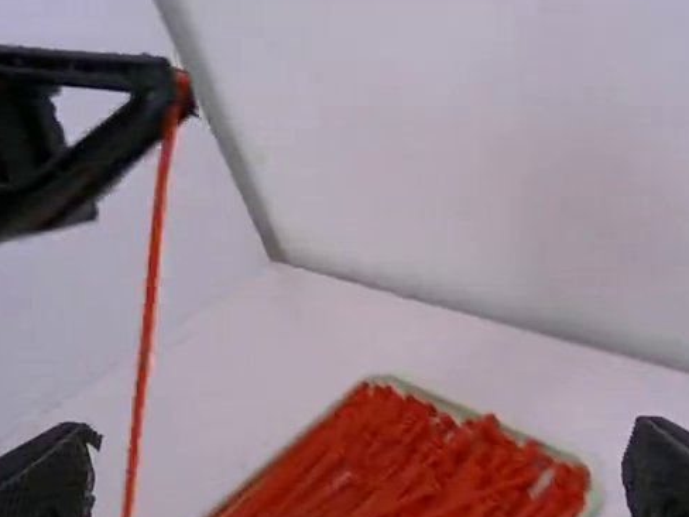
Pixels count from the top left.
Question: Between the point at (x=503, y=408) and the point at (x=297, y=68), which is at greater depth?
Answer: The point at (x=297, y=68)

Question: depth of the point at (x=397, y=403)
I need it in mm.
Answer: ~540 mm

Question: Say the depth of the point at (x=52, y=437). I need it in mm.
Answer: ~87 mm

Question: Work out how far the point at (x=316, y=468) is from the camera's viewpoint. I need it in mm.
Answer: ~496 mm

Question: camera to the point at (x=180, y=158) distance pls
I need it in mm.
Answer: ~863 mm

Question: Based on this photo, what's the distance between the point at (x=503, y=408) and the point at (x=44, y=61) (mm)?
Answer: ~454 mm

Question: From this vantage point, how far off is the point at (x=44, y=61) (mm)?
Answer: ~174 mm

